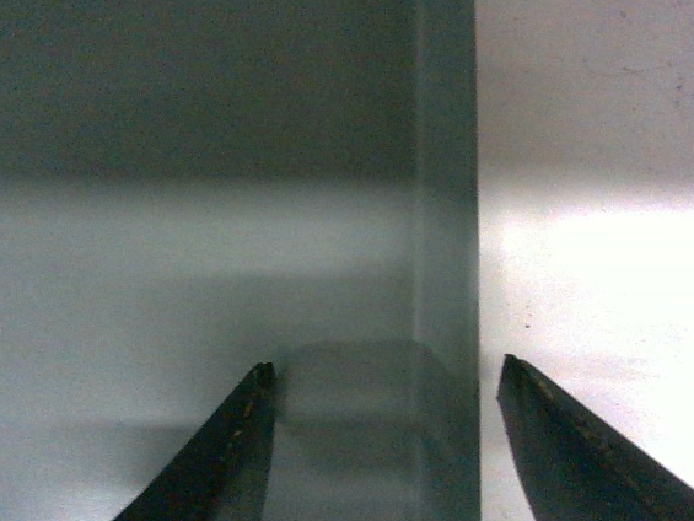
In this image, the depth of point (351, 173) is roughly 10.8 cm.
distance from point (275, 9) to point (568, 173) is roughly 7.7 cm
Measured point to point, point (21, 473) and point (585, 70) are 15.2 cm apart.
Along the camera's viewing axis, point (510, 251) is 10.7 cm out.
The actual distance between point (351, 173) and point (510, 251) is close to 3.8 cm.
